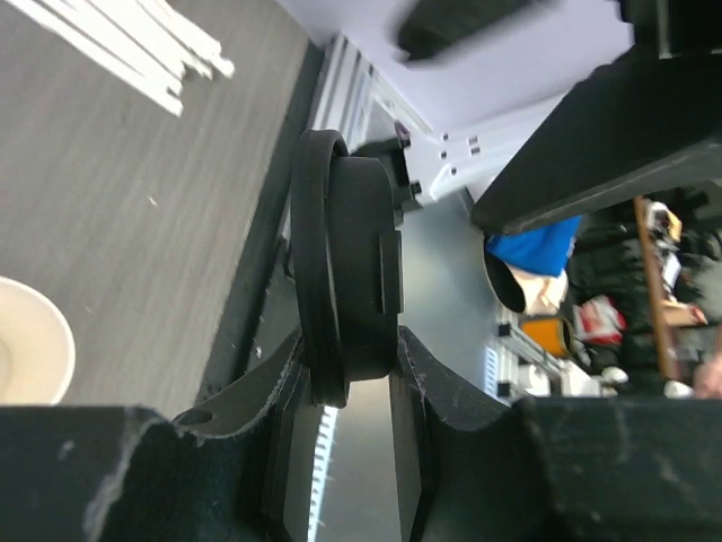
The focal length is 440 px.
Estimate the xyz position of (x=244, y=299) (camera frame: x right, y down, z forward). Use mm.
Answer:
(-122, 27, 458)

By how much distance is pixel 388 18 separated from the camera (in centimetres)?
64.3

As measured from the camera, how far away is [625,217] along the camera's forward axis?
3.63 m

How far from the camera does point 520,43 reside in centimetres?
64.1

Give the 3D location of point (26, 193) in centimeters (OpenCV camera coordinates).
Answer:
(-25.0, -5.9, 32.6)

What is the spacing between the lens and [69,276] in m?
0.34

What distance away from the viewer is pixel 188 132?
17.32 inches

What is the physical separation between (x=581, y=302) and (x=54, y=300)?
160.10 inches

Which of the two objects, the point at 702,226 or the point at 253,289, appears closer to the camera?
the point at 253,289

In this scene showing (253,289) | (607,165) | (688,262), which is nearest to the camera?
(607,165)

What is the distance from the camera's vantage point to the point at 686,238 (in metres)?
3.58

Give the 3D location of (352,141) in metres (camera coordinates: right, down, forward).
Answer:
(-0.014, -0.189, 0.635)

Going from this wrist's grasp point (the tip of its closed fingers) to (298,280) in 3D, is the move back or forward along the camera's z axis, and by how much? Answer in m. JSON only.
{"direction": "back", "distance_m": 0.045}

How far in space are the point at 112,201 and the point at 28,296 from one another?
0.510 ft

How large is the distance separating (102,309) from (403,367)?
329mm

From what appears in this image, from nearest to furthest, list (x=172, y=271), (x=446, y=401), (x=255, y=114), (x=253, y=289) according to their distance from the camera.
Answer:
1. (x=446, y=401)
2. (x=172, y=271)
3. (x=253, y=289)
4. (x=255, y=114)

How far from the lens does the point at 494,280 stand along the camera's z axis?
2.866 ft

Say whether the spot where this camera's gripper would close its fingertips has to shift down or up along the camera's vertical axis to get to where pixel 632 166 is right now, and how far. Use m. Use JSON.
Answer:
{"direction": "up", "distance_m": 0.045}

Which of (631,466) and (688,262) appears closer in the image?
(631,466)

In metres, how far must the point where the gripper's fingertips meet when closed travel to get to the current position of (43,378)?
0.19

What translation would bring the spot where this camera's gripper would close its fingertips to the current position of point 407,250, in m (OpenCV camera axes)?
(0.073, -0.054, 0.530)

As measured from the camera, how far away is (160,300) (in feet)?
1.26

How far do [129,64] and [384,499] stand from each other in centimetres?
53.8

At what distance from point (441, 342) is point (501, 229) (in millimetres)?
597

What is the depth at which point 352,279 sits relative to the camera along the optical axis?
11.1 cm

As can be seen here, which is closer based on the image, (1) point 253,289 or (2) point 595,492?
(2) point 595,492

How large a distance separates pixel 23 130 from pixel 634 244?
13.305 ft
